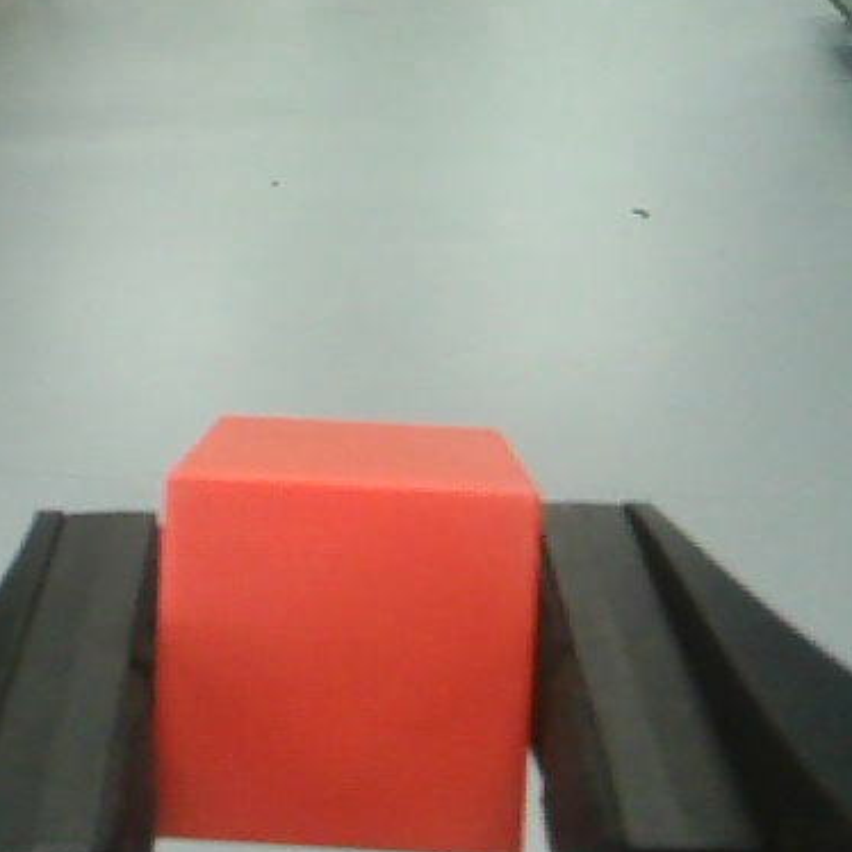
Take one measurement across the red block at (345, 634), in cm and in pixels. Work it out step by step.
True size ≈ 3.3 cm
Opposite edges: (160, 624), (531, 645)
Apparent size = √((531 - 160)² + (645 - 624)²) = 372 px
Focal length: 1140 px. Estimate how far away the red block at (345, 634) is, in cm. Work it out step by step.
Depth = focal length · true size / apparent size = 1140 · 3.3 / 372 = 10.1 cm
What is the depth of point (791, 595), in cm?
125.9
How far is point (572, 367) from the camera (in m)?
1.636
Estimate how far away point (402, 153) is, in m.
2.281
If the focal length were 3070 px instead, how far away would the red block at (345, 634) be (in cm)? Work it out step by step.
Depth = focal length · true size / apparent size = 3070 · 3.3 / 372 = 27.2 cm
